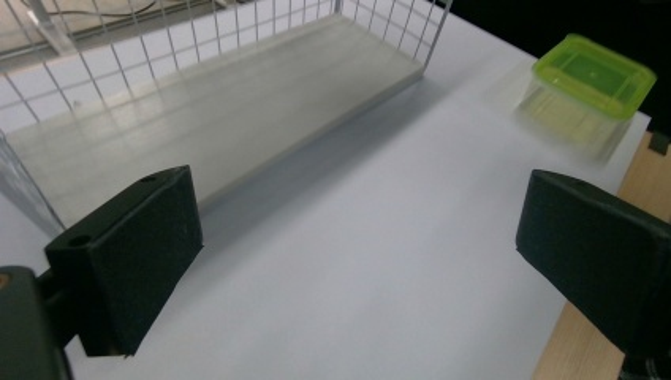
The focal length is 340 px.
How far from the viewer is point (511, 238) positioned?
29.7cm

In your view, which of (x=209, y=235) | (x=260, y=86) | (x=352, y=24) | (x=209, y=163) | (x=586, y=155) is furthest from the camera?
(x=352, y=24)

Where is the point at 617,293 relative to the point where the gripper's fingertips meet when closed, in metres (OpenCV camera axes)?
(0.046, 0.019, -0.044)

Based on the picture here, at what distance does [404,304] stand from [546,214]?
0.589ft

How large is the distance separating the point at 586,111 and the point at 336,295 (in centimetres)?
41.2

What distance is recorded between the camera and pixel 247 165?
28.4cm

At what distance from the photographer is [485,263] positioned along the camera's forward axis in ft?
0.912

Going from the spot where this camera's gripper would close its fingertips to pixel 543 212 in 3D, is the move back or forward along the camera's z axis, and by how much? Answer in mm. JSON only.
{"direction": "back", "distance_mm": 25}

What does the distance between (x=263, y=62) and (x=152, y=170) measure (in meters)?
0.175

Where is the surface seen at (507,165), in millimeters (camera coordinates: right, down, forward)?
(176, -26, 352)

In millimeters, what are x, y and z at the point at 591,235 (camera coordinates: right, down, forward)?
(55, 10, 73)

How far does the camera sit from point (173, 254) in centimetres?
8.1

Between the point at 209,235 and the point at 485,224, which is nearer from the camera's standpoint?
the point at 209,235

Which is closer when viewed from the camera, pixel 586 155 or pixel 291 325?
pixel 291 325

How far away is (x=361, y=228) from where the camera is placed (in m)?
0.281

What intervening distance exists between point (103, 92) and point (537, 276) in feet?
1.361

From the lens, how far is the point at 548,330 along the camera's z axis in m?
0.252

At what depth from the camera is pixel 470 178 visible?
1.095 ft

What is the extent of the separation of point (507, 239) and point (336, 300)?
0.160m

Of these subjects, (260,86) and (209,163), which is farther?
(260,86)

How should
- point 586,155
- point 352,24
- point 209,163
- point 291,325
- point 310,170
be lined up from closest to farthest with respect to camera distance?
point 291,325 → point 209,163 → point 310,170 → point 586,155 → point 352,24

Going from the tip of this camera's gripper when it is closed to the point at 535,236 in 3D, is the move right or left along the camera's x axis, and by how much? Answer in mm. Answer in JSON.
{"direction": "right", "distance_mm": 42}

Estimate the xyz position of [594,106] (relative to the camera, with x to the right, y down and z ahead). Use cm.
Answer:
(27.7, -8.9, 36.5)

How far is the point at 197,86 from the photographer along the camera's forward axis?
33.6 centimetres

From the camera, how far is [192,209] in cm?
8.9

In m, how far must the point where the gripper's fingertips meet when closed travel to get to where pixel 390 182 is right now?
0.208

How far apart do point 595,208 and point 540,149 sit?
352 mm
